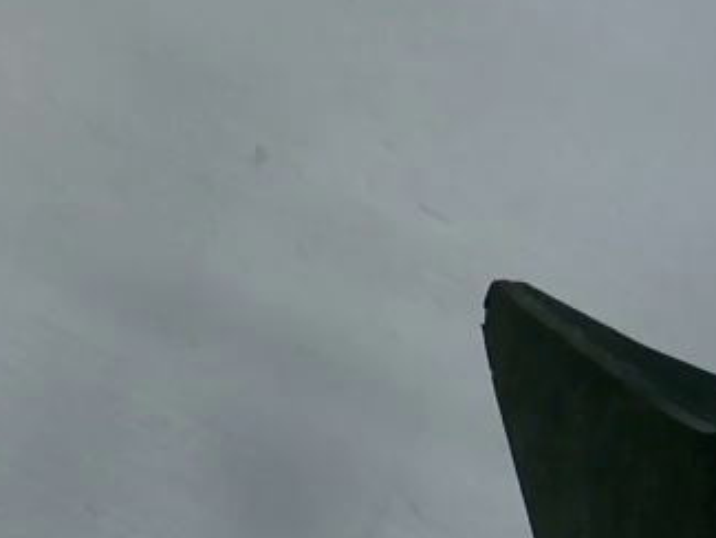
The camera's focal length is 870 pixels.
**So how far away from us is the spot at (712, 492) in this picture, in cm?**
The depth is 8.8 centimetres.

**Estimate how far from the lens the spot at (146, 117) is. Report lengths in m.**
Maybe 0.291 metres.

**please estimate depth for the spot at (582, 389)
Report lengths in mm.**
About 116 millimetres from the camera.

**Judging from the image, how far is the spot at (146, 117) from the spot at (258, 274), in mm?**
The distance is about 67 millimetres.

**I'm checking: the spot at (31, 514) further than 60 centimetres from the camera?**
No.

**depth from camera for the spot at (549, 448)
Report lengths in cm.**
The depth is 12.7 centimetres.

